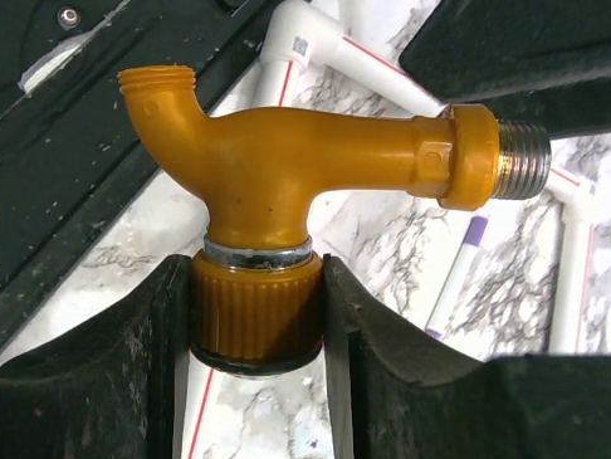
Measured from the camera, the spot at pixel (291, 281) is 4.8 inches away.
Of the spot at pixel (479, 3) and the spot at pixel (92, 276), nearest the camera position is the spot at pixel (479, 3).
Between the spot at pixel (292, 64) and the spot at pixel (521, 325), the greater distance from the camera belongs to the spot at pixel (521, 325).
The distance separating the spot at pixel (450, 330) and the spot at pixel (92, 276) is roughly 12.0 inches.
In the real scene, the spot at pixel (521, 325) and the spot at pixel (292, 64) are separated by 13.7 inches, point to point.
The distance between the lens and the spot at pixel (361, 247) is 15.3 inches.
